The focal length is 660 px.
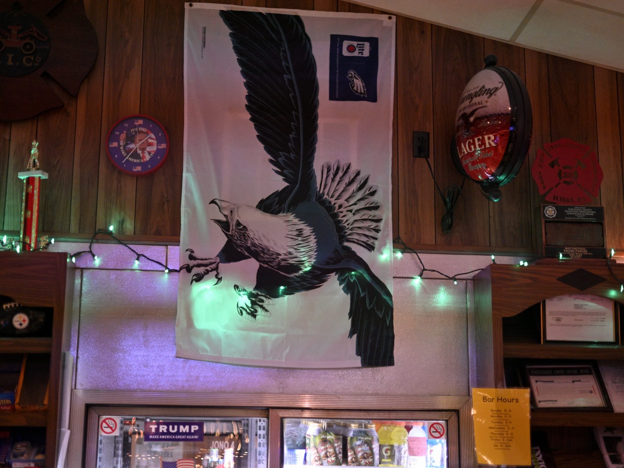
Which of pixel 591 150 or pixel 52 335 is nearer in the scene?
pixel 52 335

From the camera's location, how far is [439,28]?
3.17m

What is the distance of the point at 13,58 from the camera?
286 centimetres

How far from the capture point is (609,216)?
3.08 m

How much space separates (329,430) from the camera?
9.30 feet

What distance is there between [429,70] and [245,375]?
1.64 m

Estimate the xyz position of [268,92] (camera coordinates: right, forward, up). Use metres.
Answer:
(-0.20, 2.93, 0.63)

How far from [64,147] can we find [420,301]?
1717 millimetres

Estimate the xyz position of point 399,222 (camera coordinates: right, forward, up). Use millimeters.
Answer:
(396, 3001, 52)

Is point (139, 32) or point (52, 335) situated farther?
point (139, 32)

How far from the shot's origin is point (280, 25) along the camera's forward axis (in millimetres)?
2980

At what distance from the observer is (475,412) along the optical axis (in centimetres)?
252

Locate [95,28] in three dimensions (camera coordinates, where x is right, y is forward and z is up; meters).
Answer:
(-0.99, 2.99, 0.94)

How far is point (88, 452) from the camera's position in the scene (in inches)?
107

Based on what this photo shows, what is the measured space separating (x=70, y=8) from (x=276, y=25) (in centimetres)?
92

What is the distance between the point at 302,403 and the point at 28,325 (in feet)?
3.78

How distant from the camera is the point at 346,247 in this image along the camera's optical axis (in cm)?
287

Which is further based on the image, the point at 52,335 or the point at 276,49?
the point at 276,49

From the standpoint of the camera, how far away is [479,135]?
2.69 meters

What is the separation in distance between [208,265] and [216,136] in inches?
22.4

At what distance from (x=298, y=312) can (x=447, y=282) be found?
2.29 ft
